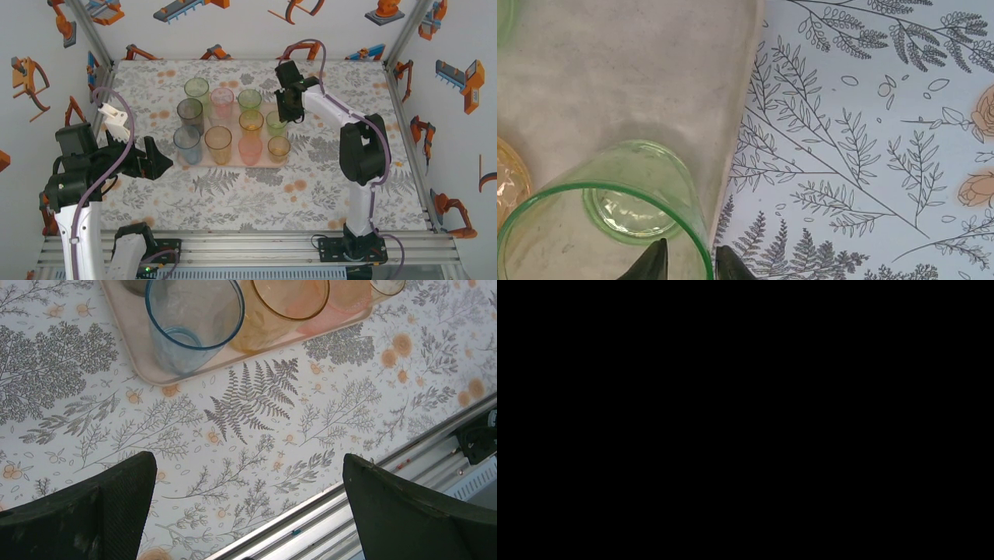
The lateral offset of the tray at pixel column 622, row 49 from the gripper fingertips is 3.1 centimetres to the left.
